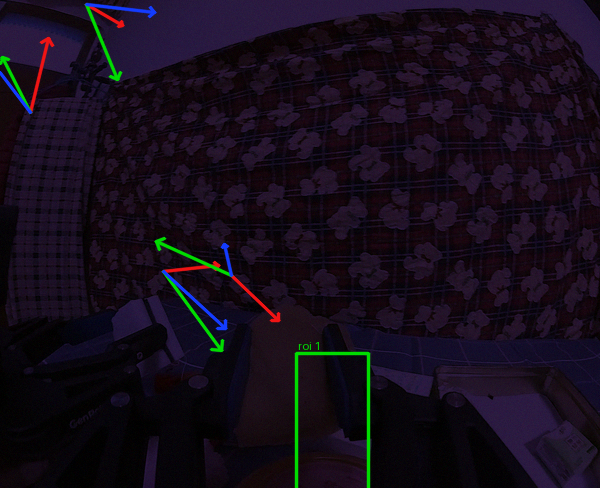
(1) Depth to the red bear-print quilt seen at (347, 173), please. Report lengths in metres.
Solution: 0.494 m
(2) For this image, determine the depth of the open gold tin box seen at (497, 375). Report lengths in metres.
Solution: 0.227 m
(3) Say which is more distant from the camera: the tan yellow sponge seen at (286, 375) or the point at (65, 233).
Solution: the point at (65, 233)
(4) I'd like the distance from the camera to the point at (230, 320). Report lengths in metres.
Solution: 0.534 m
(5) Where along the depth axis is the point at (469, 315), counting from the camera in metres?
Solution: 0.449 m
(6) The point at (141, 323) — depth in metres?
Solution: 0.158 m
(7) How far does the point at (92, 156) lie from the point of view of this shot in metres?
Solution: 0.761 m
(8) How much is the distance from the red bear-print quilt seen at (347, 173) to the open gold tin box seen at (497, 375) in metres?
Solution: 0.423 m
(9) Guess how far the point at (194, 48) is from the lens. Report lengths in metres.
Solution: 0.604 m
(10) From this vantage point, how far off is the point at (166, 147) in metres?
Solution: 0.645 m
